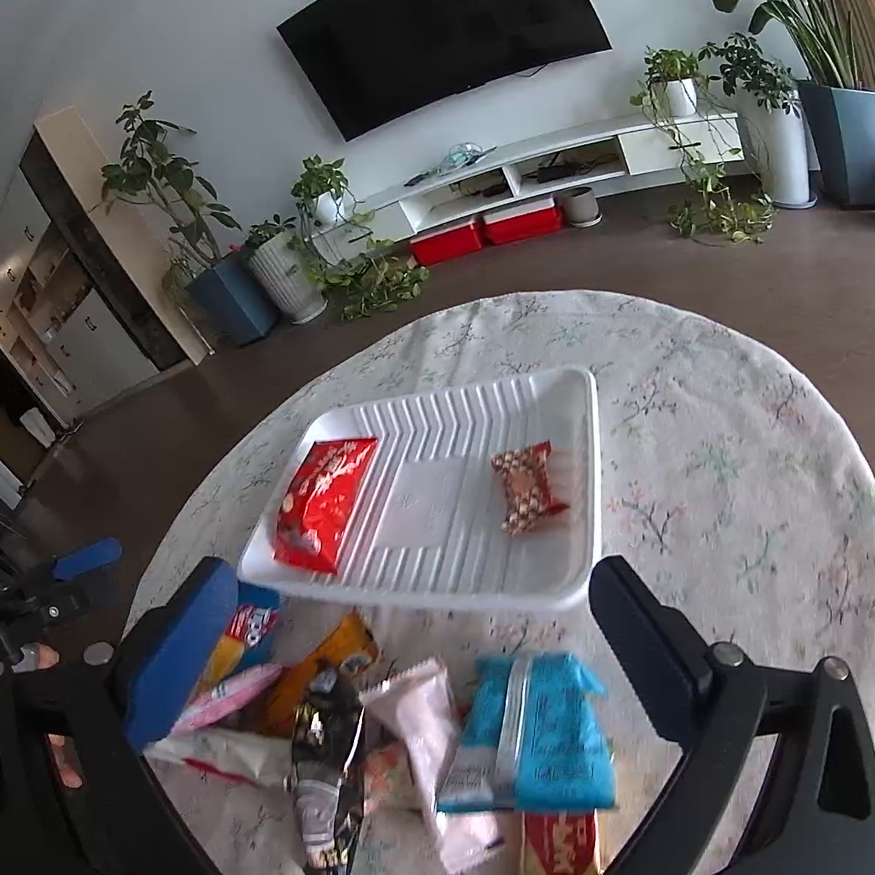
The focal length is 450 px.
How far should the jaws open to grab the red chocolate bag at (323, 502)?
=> 5.6 cm.
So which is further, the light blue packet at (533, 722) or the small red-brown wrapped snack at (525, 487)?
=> The small red-brown wrapped snack.
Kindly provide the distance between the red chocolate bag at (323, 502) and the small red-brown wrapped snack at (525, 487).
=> 14.8 cm.
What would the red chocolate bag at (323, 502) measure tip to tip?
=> 11.0 cm.
